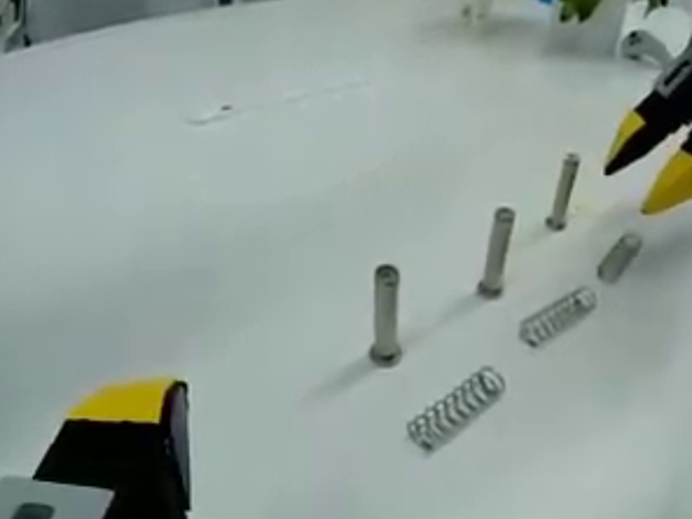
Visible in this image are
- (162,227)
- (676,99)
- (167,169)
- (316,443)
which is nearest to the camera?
(316,443)

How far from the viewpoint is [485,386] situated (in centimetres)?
23.3

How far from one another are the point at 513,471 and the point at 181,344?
0.181m

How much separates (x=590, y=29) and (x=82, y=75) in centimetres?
85.6

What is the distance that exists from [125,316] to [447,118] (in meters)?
0.380

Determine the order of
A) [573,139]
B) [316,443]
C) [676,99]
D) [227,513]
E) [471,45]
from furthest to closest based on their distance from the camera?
[471,45]
[573,139]
[676,99]
[316,443]
[227,513]

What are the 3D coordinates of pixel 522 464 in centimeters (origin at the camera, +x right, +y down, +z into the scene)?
(7.3, 9.6, 20.2)

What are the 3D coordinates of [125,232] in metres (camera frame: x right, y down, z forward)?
(-0.167, -0.013, 0.345)

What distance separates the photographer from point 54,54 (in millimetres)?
754

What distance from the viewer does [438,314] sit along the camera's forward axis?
0.281 meters

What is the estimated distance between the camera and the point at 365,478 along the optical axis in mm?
204

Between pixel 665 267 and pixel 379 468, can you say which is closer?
pixel 379 468

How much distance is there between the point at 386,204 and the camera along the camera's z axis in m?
0.371

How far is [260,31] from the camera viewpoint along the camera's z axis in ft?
2.698

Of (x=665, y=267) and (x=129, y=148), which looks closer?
(x=665, y=267)

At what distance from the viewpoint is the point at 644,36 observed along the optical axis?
2.401 ft

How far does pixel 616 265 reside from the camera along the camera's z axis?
0.300 m

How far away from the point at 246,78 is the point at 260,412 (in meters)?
0.491

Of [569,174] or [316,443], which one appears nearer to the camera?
[316,443]

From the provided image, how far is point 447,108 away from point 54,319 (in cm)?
44.2

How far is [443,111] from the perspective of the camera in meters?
0.516

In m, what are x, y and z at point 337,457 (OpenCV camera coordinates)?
(-0.008, 0.090, 0.213)

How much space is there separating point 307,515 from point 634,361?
0.620ft
